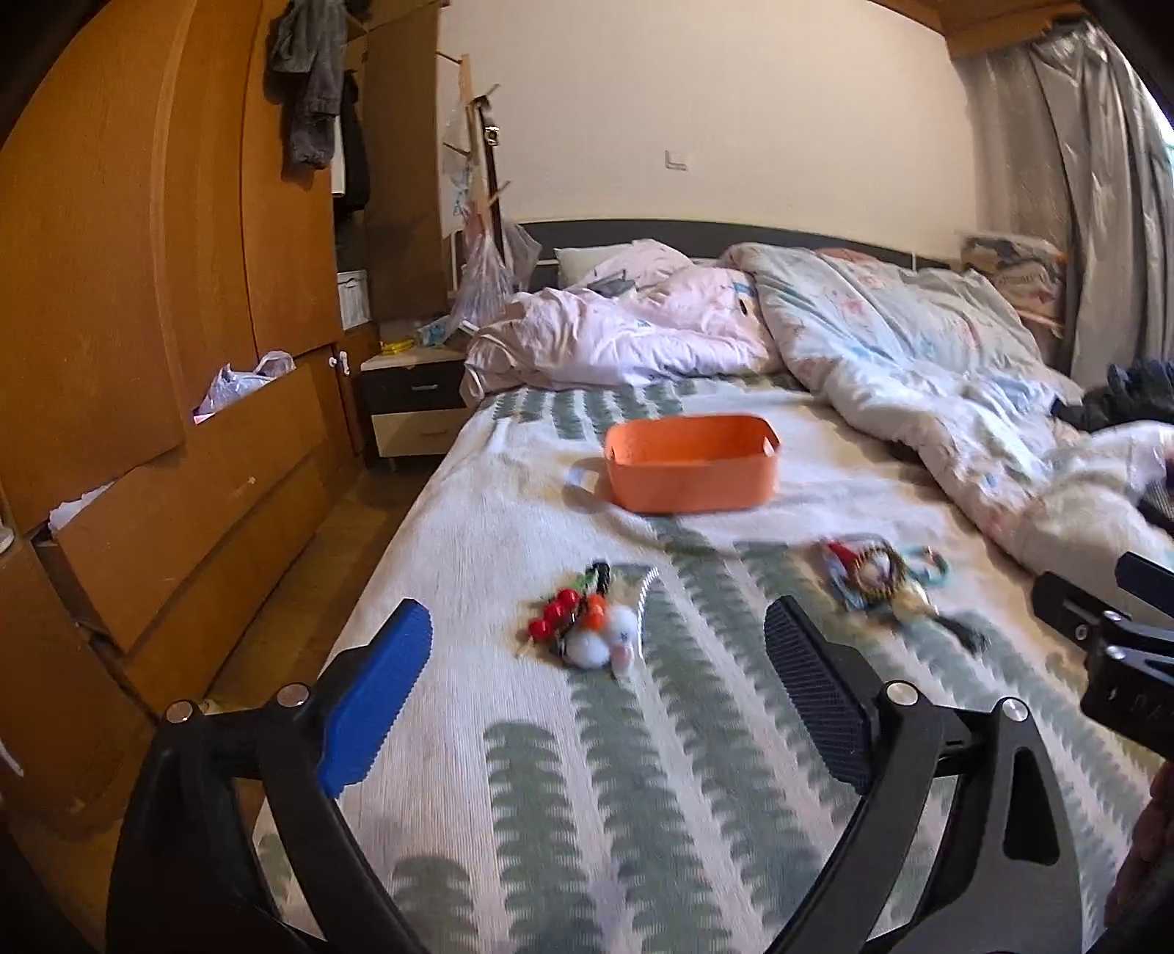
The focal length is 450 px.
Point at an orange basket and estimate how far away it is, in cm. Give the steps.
Pixel: (739, 478)
Endpoints: (608, 470), (776, 458)
Span in the image = sqrt((776 - 608)^2 + (470 - 458)^2) = 168 px
Real span: about 18.3 cm
Depth = focal length * real span / span in the image = 450 * 18.3 / 168 = 49.0 cm
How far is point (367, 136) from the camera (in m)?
1.240
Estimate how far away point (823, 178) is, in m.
1.397
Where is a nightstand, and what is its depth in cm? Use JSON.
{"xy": [417, 409], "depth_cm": 150.9}
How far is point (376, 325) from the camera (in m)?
1.686
